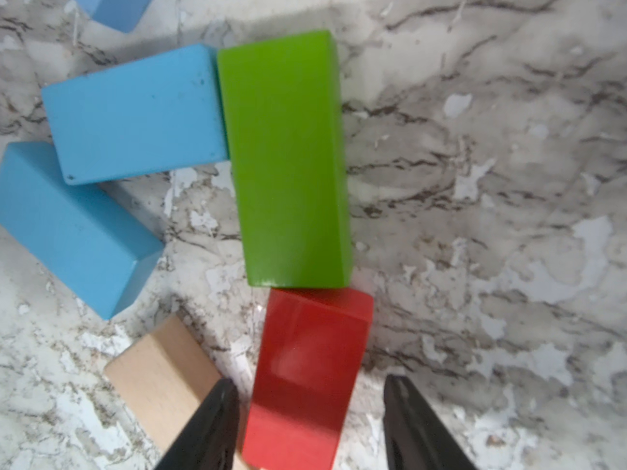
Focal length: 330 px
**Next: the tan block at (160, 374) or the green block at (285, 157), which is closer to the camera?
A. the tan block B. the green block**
B

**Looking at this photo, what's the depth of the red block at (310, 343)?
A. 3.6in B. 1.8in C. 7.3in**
A

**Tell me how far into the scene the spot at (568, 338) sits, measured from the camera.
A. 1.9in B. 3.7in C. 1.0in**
B

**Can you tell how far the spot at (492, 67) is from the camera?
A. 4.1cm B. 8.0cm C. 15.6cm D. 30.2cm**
B

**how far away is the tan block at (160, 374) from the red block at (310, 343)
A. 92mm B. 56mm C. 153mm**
B

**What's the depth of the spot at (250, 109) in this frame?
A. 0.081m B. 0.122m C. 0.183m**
A

